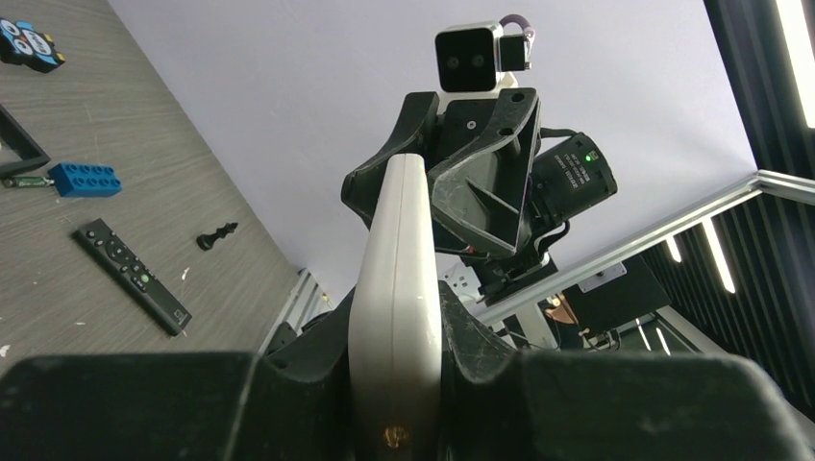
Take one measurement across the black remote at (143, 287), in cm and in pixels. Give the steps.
Physical size ~ 15.0 cm
Edges: (85, 225), (183, 329)
Apparent size = sqrt((183 - 85)**2 + (329 - 225)**2) = 143 px
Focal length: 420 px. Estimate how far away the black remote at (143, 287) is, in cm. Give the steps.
Depth = focal length * physical size / apparent size = 420 * 15.0 / 143 = 44.1 cm
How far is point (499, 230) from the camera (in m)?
0.227
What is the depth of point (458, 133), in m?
0.266
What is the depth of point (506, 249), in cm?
22.0
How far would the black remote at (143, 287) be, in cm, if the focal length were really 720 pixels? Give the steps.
Depth = focal length * physical size / apparent size = 720 * 15.0 / 143 = 75.5 cm
